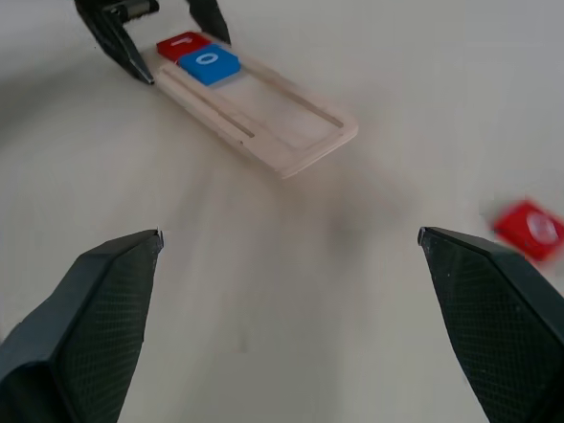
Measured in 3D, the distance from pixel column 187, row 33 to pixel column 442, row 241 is 29.6 centimeters.
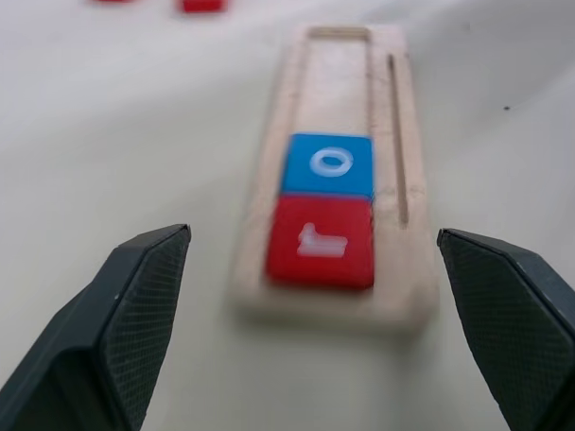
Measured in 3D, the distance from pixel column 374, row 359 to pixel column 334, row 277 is 2.6 centimeters.
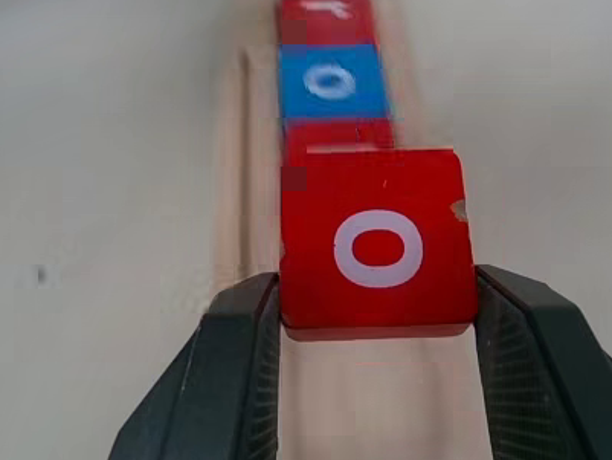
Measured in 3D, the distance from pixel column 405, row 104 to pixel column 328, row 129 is 4.2 centimeters.
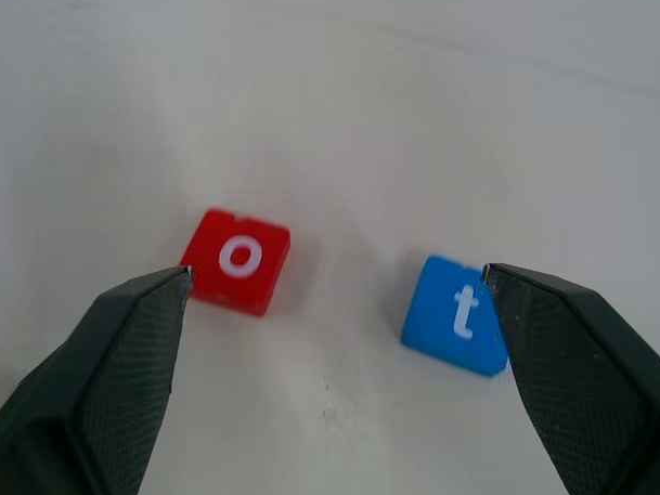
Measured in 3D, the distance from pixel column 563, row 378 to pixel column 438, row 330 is 7.2 centimeters.
